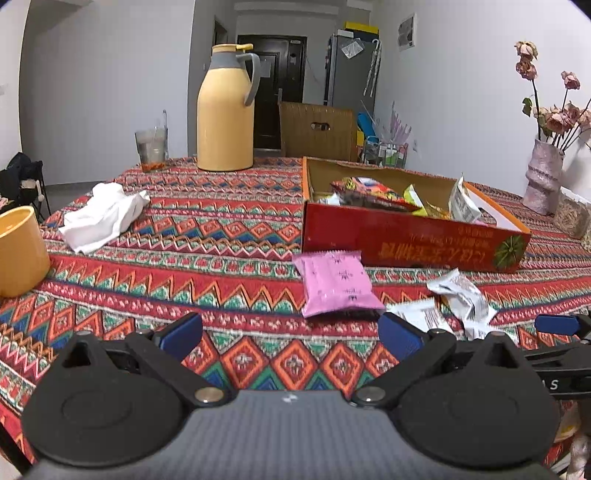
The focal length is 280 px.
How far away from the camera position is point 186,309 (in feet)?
0.736

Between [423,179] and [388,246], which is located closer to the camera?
[388,246]

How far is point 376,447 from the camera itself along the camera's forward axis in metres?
0.041

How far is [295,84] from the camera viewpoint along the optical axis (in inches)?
163.44

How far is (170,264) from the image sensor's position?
0.279 m

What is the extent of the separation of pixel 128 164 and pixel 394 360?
320.7cm

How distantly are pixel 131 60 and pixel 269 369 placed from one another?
316.5 centimetres

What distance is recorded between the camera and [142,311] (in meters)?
0.215

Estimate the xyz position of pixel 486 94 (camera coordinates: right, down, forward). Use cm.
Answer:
(98.6, -77.0, 97.6)

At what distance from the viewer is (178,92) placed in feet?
7.421

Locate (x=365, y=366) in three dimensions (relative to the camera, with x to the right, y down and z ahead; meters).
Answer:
(0.055, 0.089, 0.187)

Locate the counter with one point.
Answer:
(222, 236)

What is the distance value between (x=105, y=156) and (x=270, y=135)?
9.420ft

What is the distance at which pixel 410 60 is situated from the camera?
5.783 feet

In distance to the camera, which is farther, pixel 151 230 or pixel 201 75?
pixel 201 75

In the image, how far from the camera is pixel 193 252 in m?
0.308

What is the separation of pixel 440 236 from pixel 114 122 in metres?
3.220

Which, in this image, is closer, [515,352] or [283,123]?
[515,352]

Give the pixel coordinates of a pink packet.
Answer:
(338, 283)
